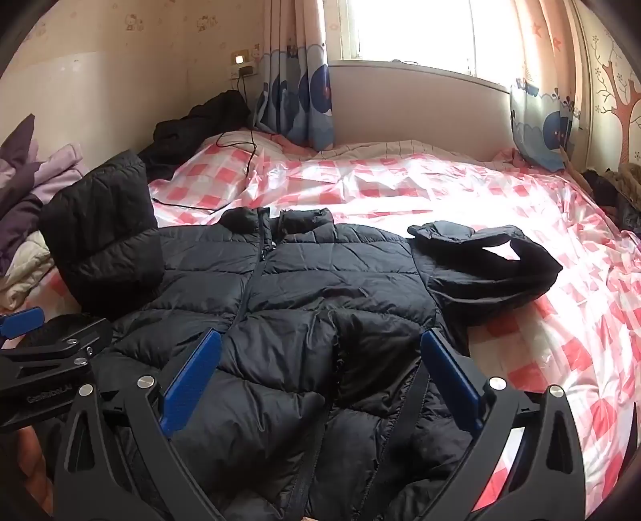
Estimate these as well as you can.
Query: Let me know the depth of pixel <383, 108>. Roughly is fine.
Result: around 88 centimeters
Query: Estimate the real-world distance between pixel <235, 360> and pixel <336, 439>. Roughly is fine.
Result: around 12 centimeters
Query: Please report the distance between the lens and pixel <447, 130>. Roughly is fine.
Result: around 90 centimeters
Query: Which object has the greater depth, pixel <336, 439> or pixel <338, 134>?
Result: pixel <338, 134>
